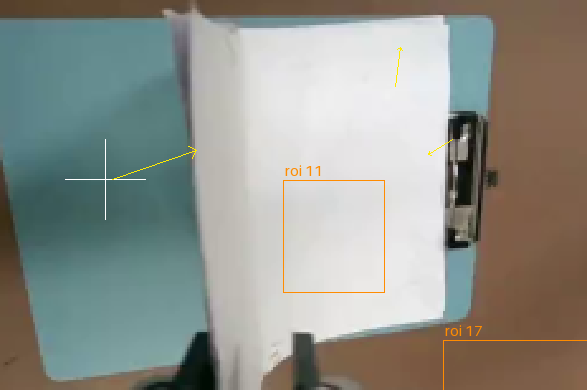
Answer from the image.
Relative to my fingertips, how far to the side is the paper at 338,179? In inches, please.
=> 1.7 in right
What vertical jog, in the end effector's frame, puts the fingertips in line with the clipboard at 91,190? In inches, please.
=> 1.8 in up
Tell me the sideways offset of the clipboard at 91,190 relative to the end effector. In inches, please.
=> 4.2 in left
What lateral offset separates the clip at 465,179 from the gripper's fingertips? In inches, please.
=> 5.4 in right
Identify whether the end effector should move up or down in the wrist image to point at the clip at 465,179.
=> up
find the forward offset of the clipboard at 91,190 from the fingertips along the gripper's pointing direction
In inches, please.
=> 4.8 in
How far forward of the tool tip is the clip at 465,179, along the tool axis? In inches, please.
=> 6.9 in
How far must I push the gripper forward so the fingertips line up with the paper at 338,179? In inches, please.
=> 6.1 in
